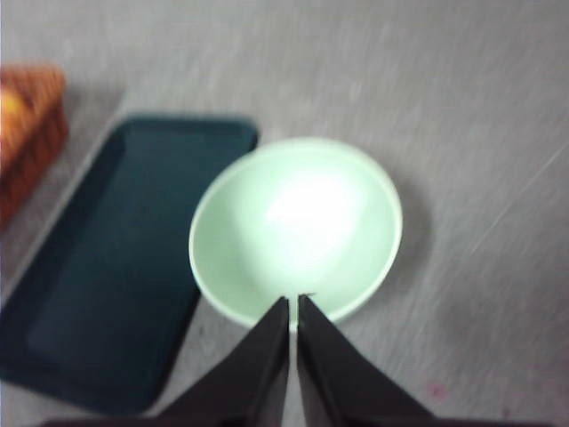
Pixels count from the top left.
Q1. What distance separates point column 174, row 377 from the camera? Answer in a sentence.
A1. The depth at point column 174, row 377 is 273 millimetres.

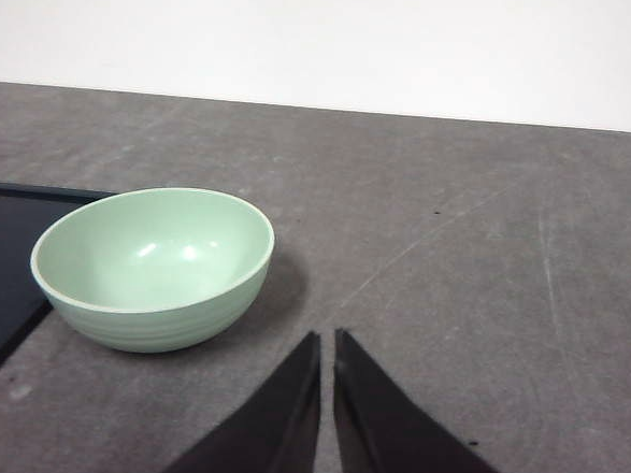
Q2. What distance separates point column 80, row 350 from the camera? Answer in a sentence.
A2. The depth at point column 80, row 350 is 293 millimetres.

